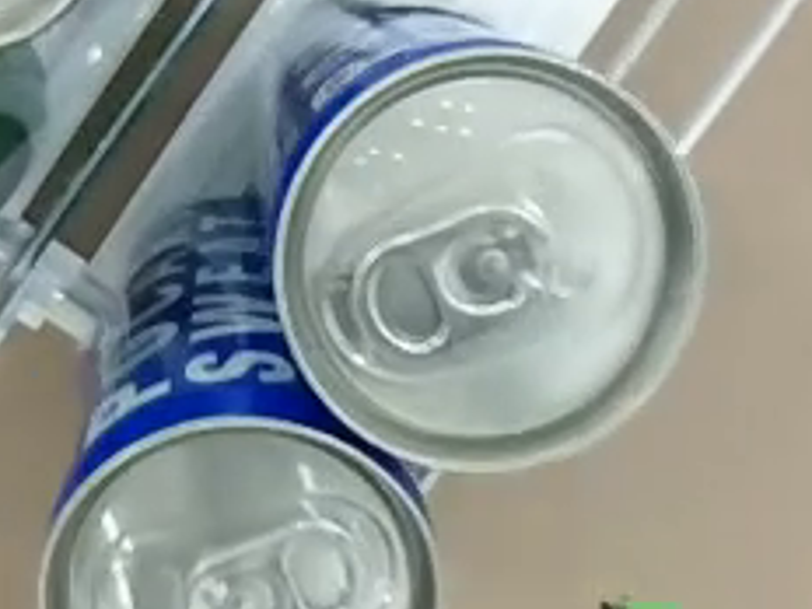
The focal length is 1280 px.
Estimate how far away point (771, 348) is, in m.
0.305
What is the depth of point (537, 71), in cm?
14.3
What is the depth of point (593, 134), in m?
0.145
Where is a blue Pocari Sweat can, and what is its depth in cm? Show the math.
Location: (239, 575)
Opposite edges: (44, 598), (347, 431)
Size in pixels = √((347 - 44)² + (598 - 431)²) = 346 px
Real size ≈ 4.4 cm
Distance = focal length × real size / size in pixels = 1280 × 4.4 / 346 = 16.3 cm
